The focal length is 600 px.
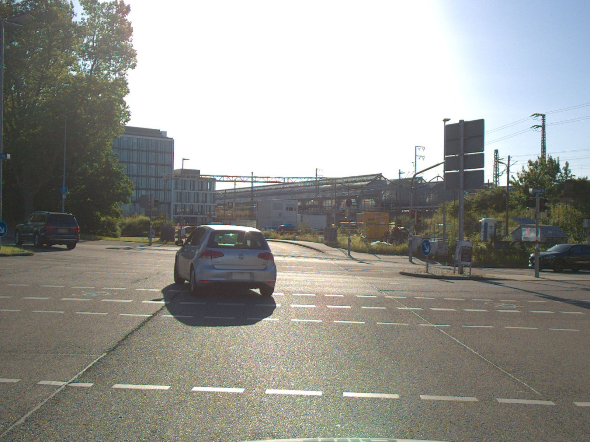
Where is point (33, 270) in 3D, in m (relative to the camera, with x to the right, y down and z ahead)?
(-7.55, 1.36, 17.56)

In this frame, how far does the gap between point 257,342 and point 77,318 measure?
3.18m

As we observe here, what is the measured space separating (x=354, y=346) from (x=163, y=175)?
145 feet

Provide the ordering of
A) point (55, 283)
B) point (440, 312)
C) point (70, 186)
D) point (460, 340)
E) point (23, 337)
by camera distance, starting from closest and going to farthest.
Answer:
1. point (23, 337)
2. point (460, 340)
3. point (440, 312)
4. point (55, 283)
5. point (70, 186)

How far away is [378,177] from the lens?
5145 cm

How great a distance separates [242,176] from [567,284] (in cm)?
3507

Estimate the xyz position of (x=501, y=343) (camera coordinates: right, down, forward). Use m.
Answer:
(2.78, 1.57, 7.91)

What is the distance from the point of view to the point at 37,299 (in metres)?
11.3

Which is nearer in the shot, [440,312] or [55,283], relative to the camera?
[440,312]

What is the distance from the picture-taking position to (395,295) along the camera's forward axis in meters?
13.6

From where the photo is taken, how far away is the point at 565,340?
8.39m

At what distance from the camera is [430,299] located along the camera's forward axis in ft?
43.3

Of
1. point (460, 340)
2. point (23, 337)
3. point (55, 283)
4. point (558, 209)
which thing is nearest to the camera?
point (23, 337)

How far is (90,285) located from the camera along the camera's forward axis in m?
13.8

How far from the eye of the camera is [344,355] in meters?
7.01

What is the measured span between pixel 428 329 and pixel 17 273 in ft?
39.8

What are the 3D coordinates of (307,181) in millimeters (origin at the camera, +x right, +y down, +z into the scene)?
(1082, -3293, 51682)

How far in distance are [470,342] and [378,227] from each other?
169 ft

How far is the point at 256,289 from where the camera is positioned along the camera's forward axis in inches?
471

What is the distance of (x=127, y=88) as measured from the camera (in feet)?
185

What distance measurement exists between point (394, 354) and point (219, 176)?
1764 inches

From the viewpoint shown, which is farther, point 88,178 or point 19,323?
point 88,178

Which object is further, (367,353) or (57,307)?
(57,307)
